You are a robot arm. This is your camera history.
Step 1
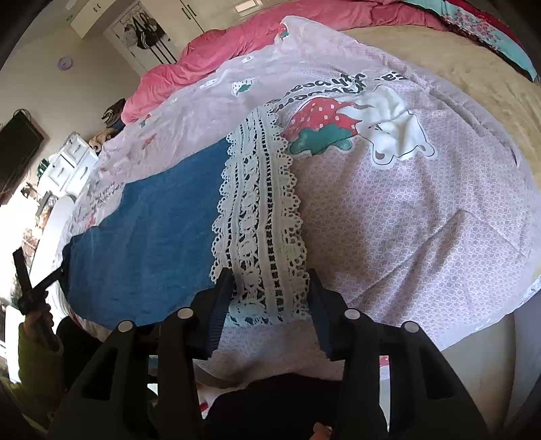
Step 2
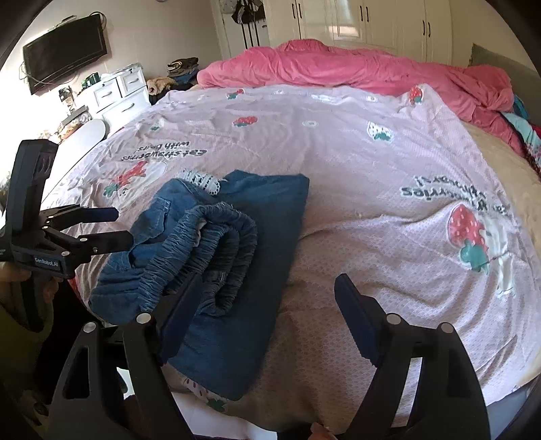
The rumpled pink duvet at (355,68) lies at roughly 56.4 cm from the camera.
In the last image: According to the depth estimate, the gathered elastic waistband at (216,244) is 16.1 cm from the camera.
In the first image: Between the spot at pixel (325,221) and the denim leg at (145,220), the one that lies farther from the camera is the denim leg at (145,220).
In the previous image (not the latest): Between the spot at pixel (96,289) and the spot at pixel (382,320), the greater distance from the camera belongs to the spot at pixel (96,289).
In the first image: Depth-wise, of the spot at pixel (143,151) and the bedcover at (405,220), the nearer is the bedcover at (405,220).
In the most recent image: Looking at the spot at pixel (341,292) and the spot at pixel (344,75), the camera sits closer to the spot at pixel (341,292).
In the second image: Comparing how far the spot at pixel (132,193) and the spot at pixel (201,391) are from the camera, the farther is the spot at pixel (132,193).
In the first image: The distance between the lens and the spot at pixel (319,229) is 13.1 cm.
